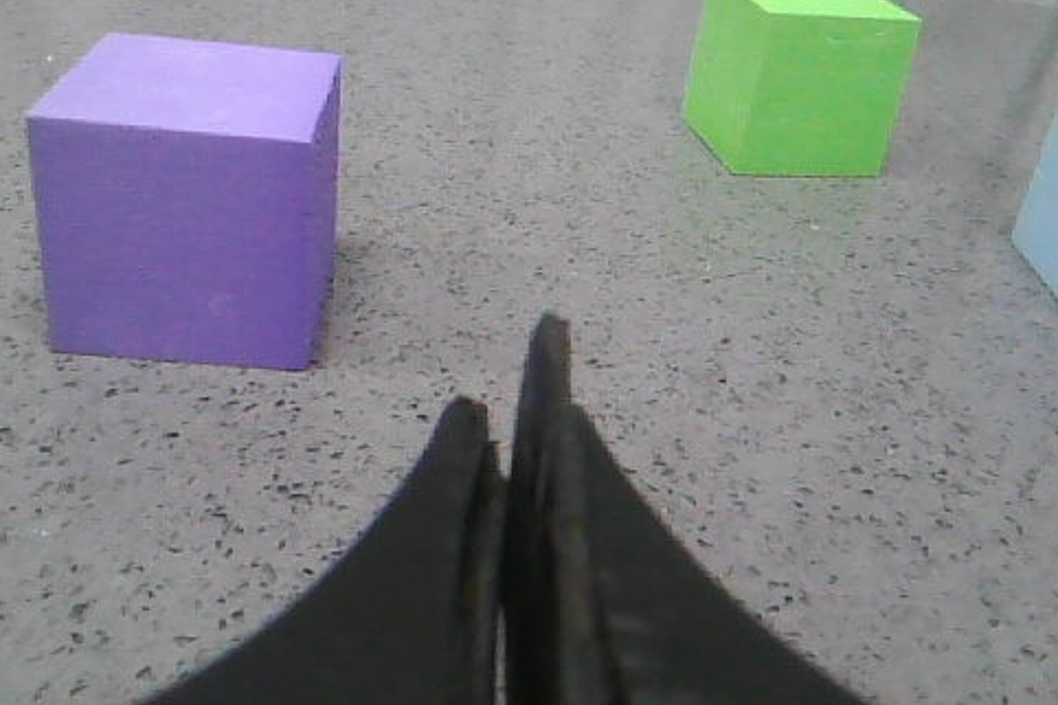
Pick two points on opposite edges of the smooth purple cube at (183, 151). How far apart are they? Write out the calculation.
Physical size ≈ 8.3 cm
Edges: (167, 361), (192, 39)
Size in pixels = √((192 − 167)² + (361 − 39)²) = 323 px
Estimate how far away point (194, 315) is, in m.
0.25
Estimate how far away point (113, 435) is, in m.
0.23
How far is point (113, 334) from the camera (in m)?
0.25
